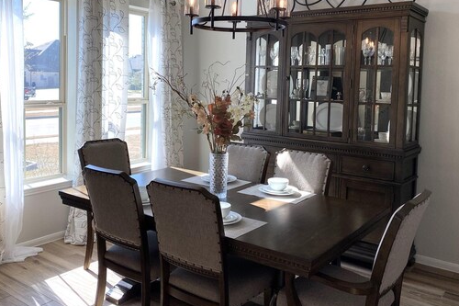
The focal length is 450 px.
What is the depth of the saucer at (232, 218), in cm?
235.7
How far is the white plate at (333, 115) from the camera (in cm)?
382.8
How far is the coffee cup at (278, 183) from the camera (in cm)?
297.5
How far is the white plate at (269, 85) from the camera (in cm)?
420.3
